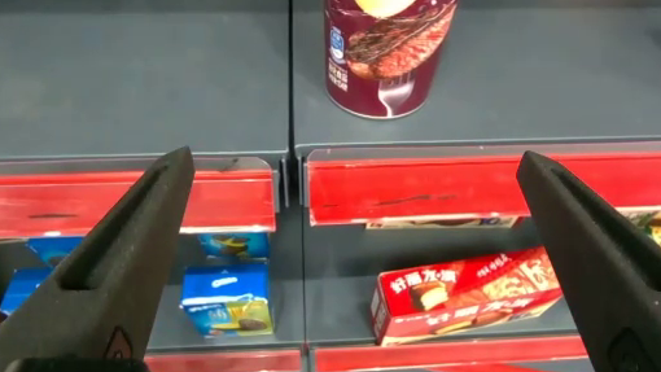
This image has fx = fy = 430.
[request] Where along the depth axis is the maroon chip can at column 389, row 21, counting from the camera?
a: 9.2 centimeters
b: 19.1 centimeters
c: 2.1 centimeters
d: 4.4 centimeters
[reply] b: 19.1 centimeters
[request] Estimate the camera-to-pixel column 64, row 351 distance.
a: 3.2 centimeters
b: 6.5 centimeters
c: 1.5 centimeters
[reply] b: 6.5 centimeters
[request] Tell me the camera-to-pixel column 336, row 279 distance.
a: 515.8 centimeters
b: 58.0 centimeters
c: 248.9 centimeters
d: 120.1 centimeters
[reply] b: 58.0 centimeters
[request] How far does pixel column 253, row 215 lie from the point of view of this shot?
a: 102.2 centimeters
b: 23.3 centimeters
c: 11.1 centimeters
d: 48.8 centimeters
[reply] b: 23.3 centimeters
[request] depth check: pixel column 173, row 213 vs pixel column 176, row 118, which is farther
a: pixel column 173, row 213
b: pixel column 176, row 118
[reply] b: pixel column 176, row 118
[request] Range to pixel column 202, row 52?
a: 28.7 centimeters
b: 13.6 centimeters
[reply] a: 28.7 centimeters
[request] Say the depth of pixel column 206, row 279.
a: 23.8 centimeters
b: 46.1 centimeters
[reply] b: 46.1 centimeters
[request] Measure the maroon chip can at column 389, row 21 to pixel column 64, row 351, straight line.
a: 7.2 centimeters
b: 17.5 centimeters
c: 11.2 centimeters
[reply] b: 17.5 centimeters
